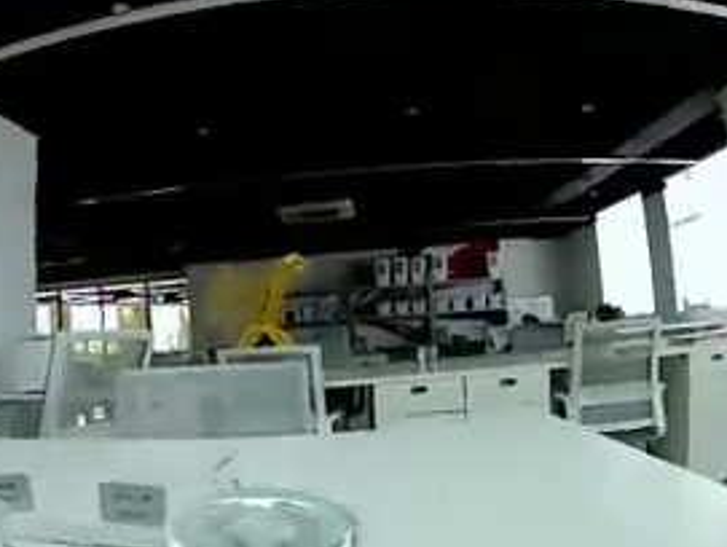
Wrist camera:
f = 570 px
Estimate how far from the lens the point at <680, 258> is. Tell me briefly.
4.83 meters, roughly.
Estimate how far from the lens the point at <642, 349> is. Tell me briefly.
2.44 meters, roughly.
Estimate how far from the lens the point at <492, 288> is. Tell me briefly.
5.51 meters, roughly.
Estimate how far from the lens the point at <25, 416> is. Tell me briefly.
2.42 meters, roughly.
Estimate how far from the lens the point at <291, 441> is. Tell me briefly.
1.07 meters, roughly.
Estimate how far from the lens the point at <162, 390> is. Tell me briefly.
1.20 meters, roughly.
